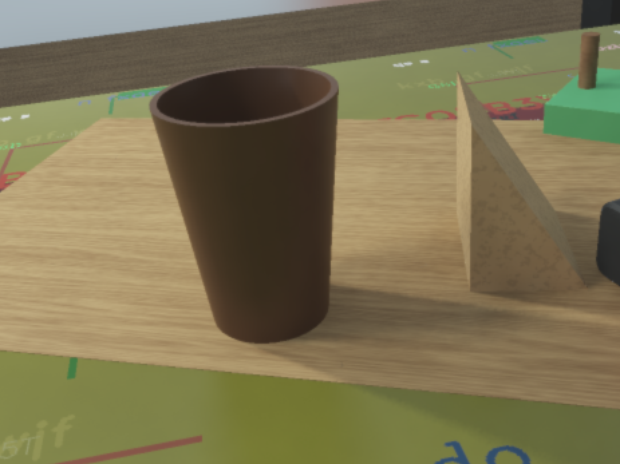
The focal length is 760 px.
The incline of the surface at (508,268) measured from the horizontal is 90 deg.
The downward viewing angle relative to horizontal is 28 deg.
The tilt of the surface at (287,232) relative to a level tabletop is 84 deg.
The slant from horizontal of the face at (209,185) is 84 deg.
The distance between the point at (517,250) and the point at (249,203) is 12.8 centimetres.
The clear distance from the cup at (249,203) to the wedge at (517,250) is 5.6 centimetres.
